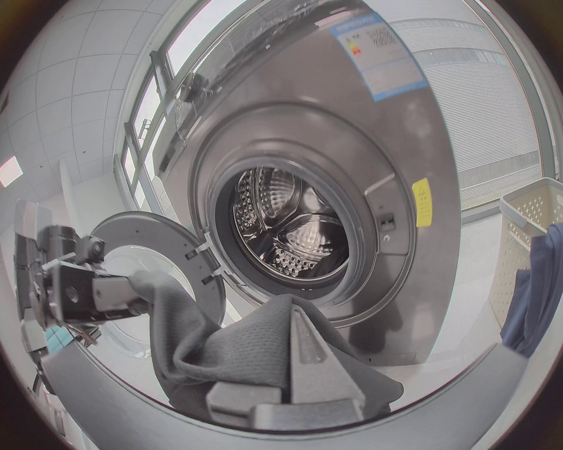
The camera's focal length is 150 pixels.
**Estimate the distance from the camera to the surface at column 249, row 272.**
It's about 37.9 centimeters away.

**From the camera's point of view, which is nearer: the surface at column 204, row 122 or the surface at column 382, row 187?**
Closer: the surface at column 382, row 187

**Who is nearer to the camera, the surface at column 384, row 264 or the surface at column 169, row 148?**
Looks like the surface at column 384, row 264.

